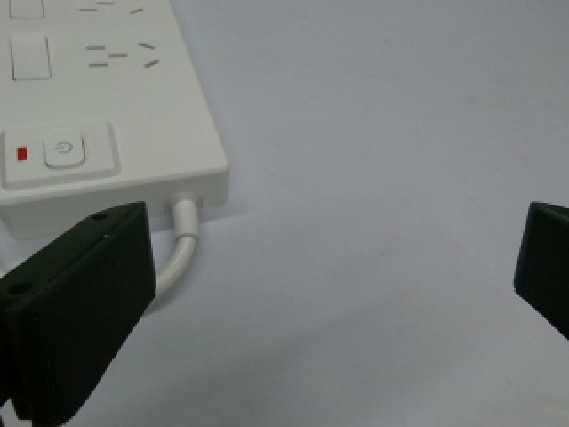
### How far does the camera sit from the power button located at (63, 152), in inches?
It's roughly 5.9 in from the lens.

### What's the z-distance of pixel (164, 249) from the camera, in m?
Estimated at 0.165 m.

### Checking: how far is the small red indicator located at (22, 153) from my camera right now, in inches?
That's 5.8 in.

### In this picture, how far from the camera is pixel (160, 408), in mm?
Looks like 133 mm.

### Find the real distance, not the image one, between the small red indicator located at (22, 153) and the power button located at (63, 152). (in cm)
1.4 cm or so.

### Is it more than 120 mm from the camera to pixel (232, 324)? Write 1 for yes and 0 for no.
1

